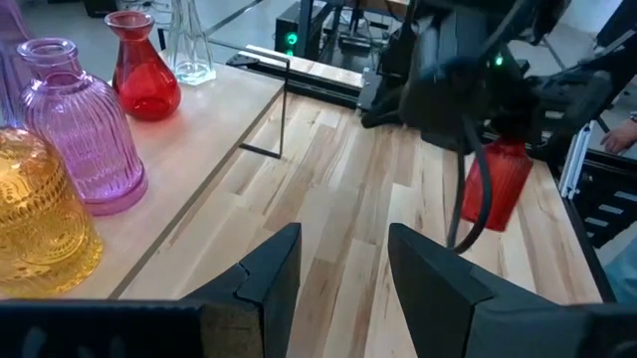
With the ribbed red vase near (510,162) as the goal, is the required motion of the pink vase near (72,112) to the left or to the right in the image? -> right
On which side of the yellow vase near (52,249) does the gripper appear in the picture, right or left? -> right
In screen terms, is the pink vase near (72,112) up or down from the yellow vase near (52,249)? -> up
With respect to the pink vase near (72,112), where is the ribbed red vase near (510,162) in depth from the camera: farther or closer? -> farther
